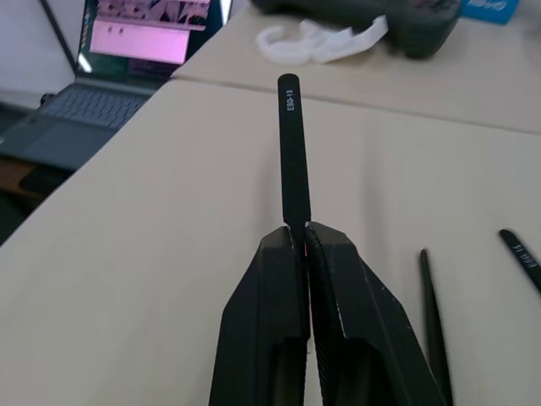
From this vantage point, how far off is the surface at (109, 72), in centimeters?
about 78.8 centimetres
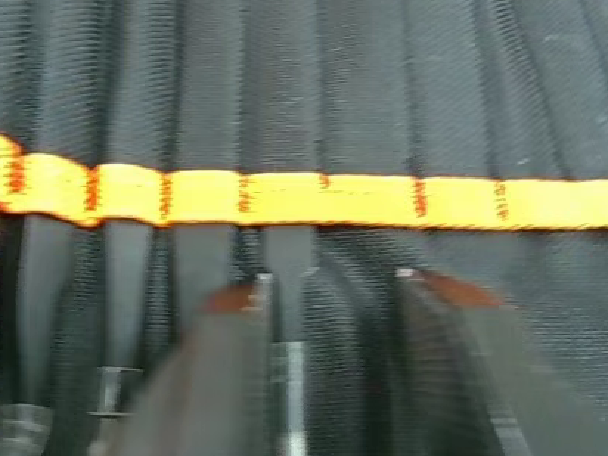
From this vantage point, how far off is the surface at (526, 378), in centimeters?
about 6.7 centimetres
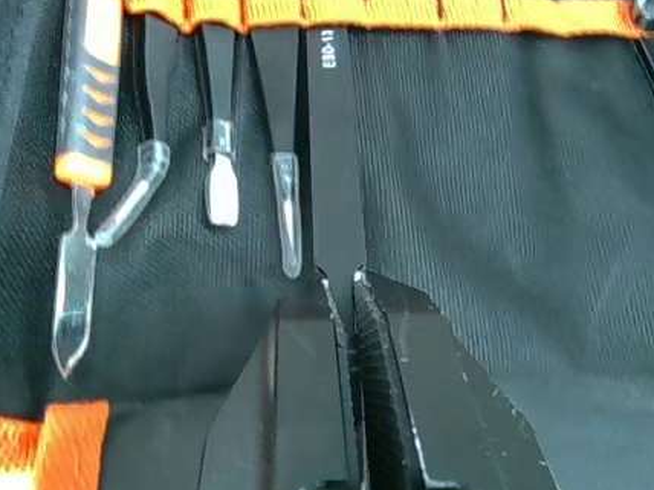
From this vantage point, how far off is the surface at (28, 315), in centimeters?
about 10.5 centimetres
